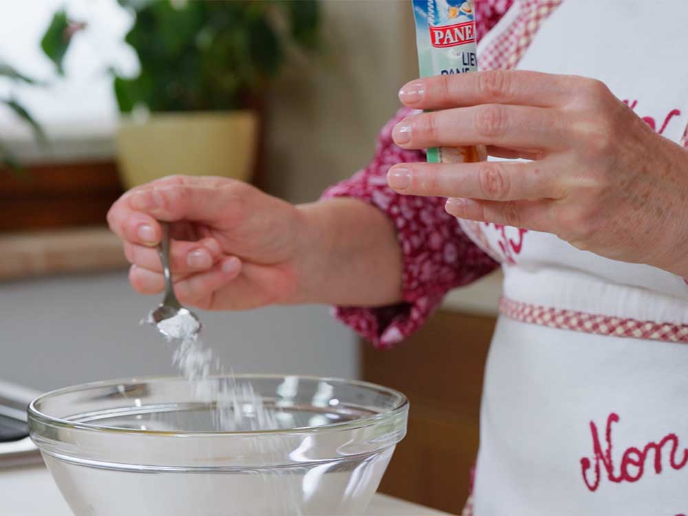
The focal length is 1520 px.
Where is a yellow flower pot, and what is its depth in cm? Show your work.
Location: (188, 146)
Opposite edges: (117, 151), (256, 139)
Apparent size = √((256 − 117)² + (151 − 139)²) = 140 px
Physical size ≈ 18.0 cm
Depth = focal length × physical size ÷ apparent size = 1520 × 18.0 ÷ 140 = 195.4 cm
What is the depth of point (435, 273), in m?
1.21
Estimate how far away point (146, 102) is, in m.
2.00
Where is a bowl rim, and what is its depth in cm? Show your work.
Location: (208, 433)
Opposite edges: (27, 409), (409, 403)
Apparent size = √((409 − 27)² + (409 − 403)²) = 382 px
Physical size ≈ 21.0 cm
Depth = focal length × physical size ÷ apparent size = 1520 × 21.0 ÷ 382 = 83.6 cm
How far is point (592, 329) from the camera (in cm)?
101.4
